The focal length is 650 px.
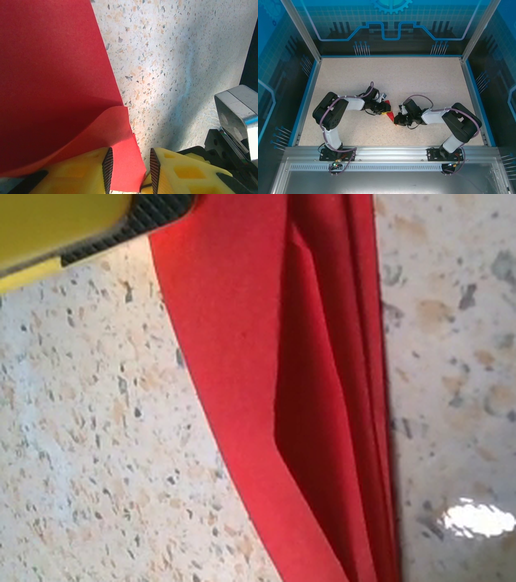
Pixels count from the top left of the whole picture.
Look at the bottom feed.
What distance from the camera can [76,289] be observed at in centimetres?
13.2

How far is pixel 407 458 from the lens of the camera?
0.246ft

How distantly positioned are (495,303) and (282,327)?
2.9cm

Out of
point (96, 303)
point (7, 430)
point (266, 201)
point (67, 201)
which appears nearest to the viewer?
point (67, 201)

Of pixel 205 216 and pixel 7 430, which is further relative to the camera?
pixel 7 430

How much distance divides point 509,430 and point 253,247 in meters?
0.041

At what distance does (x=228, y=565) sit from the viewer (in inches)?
4.27

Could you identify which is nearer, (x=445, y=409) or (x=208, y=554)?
(x=445, y=409)

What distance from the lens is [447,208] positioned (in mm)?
66

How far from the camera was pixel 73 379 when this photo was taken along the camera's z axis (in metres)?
0.141

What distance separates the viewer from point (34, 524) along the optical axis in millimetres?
178

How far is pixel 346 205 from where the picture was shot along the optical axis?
0.249ft

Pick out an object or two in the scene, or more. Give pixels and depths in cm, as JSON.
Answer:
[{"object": "red paper sheet", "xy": [305, 384], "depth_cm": 8.3}]

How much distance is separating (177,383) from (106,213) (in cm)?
4.8

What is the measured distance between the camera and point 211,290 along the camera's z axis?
0.094 meters

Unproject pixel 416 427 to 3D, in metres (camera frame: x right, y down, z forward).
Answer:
(0.018, 0.005, 0.073)

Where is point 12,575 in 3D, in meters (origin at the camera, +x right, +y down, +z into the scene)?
(-0.075, 0.058, 0.201)
